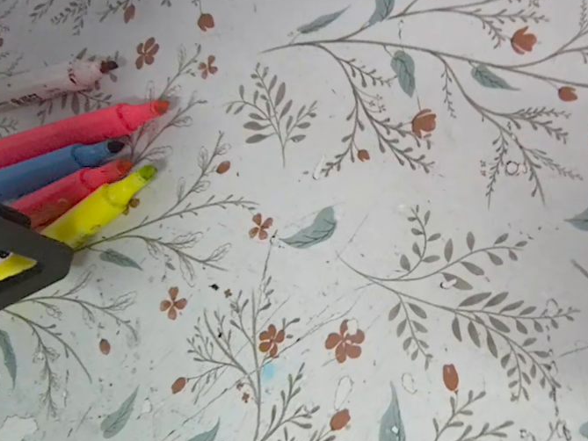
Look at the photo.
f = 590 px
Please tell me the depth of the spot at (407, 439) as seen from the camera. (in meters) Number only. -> 0.222
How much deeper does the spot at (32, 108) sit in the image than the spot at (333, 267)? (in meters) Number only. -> 0.135
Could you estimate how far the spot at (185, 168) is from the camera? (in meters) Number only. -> 0.319
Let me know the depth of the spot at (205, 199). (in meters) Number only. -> 0.307
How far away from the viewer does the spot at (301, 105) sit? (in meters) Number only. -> 0.291
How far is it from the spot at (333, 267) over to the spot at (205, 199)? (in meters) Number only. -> 0.080
